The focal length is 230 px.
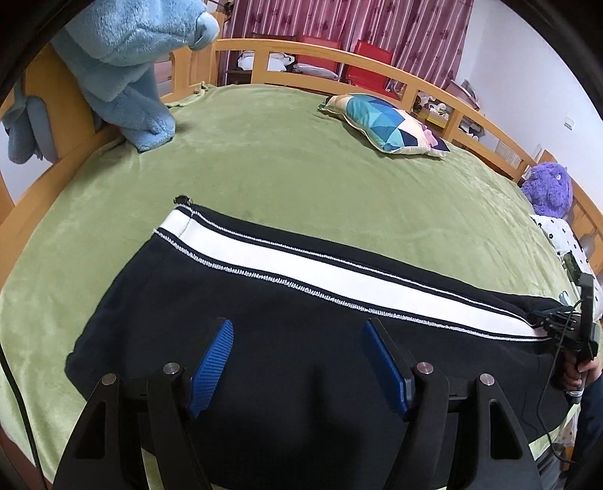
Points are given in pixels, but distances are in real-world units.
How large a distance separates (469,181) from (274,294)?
78.7 cm

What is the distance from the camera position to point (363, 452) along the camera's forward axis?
0.391 feet

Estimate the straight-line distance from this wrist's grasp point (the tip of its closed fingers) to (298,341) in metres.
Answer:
0.049

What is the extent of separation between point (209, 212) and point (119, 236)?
0.131 m

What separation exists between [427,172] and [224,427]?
2.159 feet

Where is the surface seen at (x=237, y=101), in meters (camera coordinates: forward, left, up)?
(0.625, 0.202, 0.539)

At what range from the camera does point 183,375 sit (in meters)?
0.068

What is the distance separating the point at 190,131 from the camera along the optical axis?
0.432 m

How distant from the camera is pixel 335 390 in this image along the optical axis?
0.150 m

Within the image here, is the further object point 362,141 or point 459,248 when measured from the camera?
point 362,141

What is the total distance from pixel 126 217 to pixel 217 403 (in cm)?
25.8

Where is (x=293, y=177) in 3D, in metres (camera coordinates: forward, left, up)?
(0.356, 0.008, 0.137)

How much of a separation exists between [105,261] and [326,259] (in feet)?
0.810

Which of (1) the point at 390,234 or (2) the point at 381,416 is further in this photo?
(1) the point at 390,234

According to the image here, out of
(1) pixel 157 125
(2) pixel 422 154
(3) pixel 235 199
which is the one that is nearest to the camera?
(3) pixel 235 199

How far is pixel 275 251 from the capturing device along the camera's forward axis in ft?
0.709

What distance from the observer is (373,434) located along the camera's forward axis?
0.424ft

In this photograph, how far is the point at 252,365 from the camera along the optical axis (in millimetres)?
153

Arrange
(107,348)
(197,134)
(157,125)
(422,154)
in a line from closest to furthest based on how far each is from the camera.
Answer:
(107,348) → (157,125) → (197,134) → (422,154)

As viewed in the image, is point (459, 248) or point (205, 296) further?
point (459, 248)

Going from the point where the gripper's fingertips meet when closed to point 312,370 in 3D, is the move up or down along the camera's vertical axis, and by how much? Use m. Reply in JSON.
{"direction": "down", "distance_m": 0.045}

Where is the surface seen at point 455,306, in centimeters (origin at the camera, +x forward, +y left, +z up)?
(21.5, -17.6, -4.9)

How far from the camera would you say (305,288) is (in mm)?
201

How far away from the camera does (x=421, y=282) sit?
0.227 meters

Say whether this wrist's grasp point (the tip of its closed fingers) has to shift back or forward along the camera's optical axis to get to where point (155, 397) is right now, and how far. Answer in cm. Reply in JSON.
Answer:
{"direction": "back", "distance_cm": 7.6}

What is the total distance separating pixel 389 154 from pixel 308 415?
1.926 ft

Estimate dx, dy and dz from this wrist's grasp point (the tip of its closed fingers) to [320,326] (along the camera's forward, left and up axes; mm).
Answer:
(52, -19, -17)
